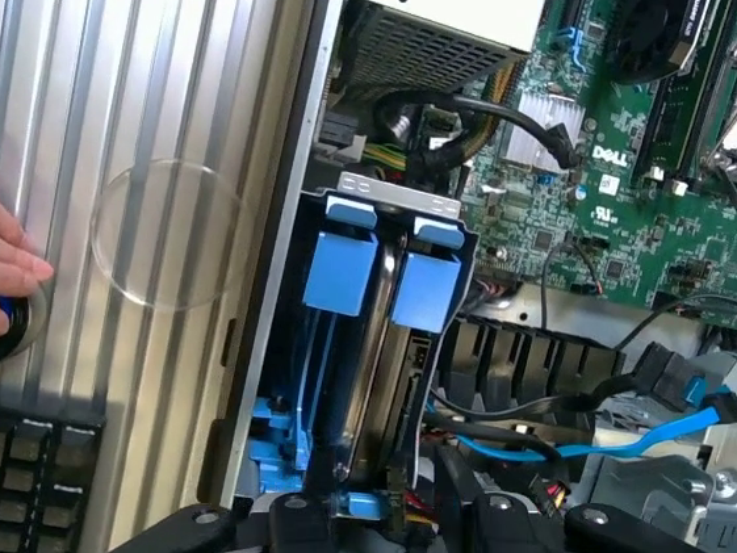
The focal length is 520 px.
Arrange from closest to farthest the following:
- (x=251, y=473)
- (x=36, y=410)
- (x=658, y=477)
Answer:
1. (x=251, y=473)
2. (x=658, y=477)
3. (x=36, y=410)

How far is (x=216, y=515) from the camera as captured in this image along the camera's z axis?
94 mm

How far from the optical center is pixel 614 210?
35.6cm

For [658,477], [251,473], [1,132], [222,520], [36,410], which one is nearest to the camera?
[222,520]

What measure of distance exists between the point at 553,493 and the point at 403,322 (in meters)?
0.08

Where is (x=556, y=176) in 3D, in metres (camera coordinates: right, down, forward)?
(0.122, -0.065, 0.340)

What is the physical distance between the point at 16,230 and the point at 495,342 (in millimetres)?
270

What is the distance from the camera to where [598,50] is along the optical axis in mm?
332

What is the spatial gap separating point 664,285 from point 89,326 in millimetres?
393

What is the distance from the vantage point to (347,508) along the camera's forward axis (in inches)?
7.56

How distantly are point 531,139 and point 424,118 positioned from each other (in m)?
0.07

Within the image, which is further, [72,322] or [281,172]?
[72,322]

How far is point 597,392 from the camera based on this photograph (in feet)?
0.67

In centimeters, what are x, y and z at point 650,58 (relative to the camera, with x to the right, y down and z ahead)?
(15.4, -11.9, 28.4)

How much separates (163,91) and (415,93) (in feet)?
0.54

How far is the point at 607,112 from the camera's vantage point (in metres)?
0.34

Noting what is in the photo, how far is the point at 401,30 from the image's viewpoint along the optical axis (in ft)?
0.57

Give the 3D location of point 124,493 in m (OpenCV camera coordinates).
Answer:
(-0.166, 0.147, 0.344)

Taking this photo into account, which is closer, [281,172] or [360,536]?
[281,172]

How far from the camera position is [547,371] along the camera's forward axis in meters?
0.28

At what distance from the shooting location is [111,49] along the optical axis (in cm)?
29.6

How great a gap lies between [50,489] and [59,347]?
0.09 m

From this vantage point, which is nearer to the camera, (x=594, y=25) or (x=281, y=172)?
(x=281, y=172)
